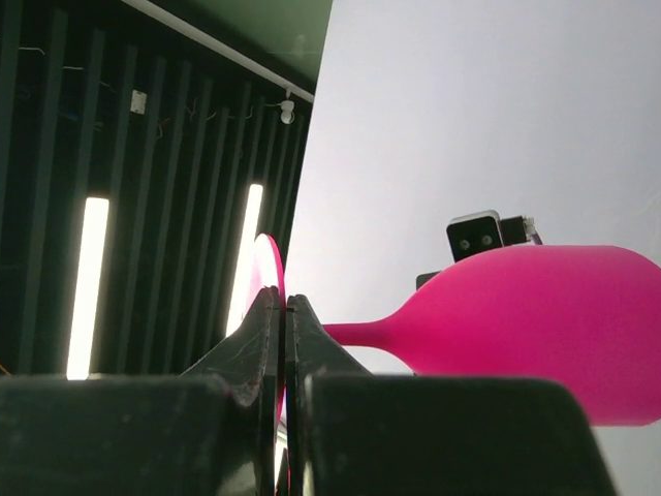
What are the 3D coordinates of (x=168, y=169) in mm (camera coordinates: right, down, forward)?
(-705, -340, 1892)

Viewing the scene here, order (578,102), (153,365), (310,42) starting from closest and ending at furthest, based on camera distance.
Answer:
(578,102) → (153,365) → (310,42)

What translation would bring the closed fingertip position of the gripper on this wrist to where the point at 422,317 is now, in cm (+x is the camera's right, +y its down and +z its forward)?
(4.9, 0.8, 1.6)

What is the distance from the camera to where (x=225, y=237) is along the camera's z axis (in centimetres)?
232.4

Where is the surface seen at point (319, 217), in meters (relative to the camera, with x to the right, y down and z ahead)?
(-0.025, -0.064, 0.946)

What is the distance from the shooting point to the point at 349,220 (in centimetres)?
91.8

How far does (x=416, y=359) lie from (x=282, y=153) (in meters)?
2.471

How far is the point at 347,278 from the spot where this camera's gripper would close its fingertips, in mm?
781

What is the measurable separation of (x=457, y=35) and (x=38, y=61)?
133.1cm

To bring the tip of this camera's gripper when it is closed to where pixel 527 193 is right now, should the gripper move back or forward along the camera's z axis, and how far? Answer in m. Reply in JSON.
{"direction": "forward", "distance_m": 0.631}

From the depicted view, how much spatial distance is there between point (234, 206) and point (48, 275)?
38.34 inches

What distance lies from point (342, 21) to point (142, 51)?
114.0cm

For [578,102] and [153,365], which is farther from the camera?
[153,365]

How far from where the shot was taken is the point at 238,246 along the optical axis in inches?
94.69

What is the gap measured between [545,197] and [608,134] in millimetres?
128

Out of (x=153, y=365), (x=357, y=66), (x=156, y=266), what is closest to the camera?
(x=357, y=66)

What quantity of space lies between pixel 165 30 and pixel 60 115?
513 millimetres

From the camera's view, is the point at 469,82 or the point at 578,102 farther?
the point at 469,82

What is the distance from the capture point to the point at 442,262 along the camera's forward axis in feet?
2.772

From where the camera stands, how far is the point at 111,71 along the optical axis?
159.7cm

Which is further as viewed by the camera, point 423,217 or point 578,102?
point 423,217

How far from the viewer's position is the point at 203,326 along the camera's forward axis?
233.6 centimetres

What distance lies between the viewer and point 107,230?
1.724 metres

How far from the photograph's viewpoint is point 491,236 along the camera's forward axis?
0.382 metres

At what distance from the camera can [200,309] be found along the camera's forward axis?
2.286 metres

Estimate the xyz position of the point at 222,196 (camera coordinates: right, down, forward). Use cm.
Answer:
(-55.4, -26.1, 224.6)

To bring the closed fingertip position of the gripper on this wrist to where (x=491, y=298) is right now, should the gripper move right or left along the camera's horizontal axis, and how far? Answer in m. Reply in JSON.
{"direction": "right", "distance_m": 0.072}
